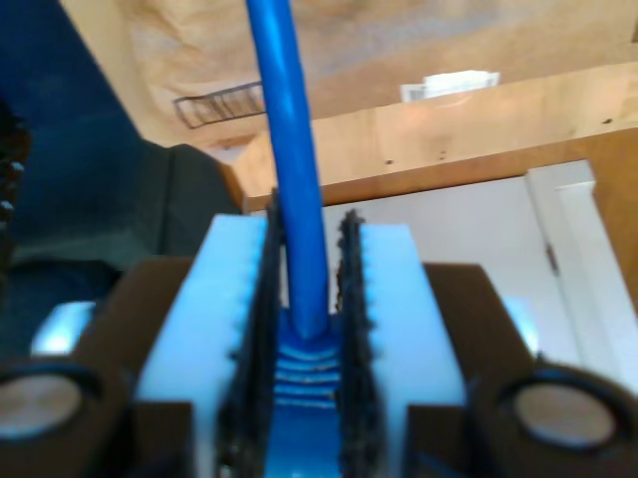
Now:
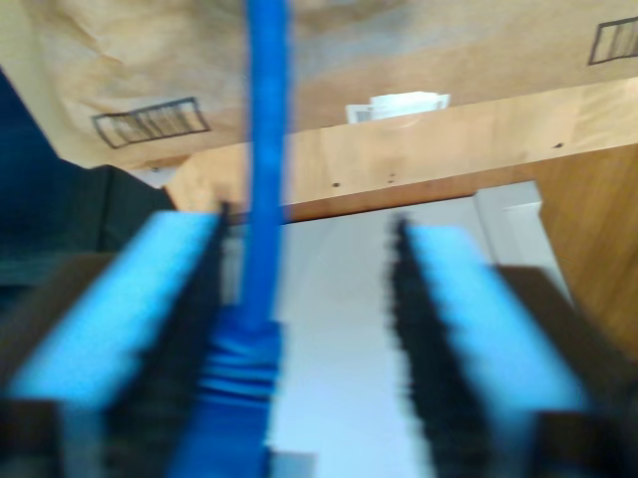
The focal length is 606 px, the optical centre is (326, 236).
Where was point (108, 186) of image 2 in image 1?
[169, 168]
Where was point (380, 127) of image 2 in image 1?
[432, 106]
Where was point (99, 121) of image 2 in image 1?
[179, 104]
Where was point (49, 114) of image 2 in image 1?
[135, 98]
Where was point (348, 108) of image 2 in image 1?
[402, 87]
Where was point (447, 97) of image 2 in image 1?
[497, 75]
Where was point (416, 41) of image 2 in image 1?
[467, 23]
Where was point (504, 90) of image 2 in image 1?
[551, 67]
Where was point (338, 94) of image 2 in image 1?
[392, 74]
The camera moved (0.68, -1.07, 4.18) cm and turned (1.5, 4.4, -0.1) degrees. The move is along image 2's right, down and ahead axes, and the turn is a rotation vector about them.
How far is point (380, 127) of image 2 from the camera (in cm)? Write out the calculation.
Match in image 1: (432, 106)
Lens distortion: small
Without the rotation = (432, 106) rotated by (-1.5, -4.4, 0.1) degrees = (384, 124)
Parallax in x = 384 − 380 = 4 px, too small to triangulate
Estimated depth ≈ 59.5 cm
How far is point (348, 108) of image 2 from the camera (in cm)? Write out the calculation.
Match in image 1: (402, 87)
Lens distortion: small
Without the rotation = (402, 87) rotated by (-1.5, -4.4, 0.1) degrees = (355, 105)
Parallax in x = 355 − 348 = 7 px, too small to triangulate
Estimated depth ≈ 44.1 cm
